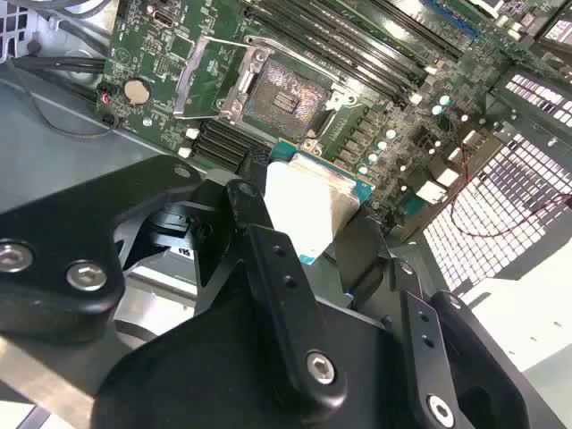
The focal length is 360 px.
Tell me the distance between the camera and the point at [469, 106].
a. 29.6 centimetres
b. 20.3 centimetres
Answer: a.
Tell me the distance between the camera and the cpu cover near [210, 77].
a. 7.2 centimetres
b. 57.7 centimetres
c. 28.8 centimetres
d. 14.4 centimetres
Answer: c.
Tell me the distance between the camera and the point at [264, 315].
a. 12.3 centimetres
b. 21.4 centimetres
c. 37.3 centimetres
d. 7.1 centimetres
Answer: d.
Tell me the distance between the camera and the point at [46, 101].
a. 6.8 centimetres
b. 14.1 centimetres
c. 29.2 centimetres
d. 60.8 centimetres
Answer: c.
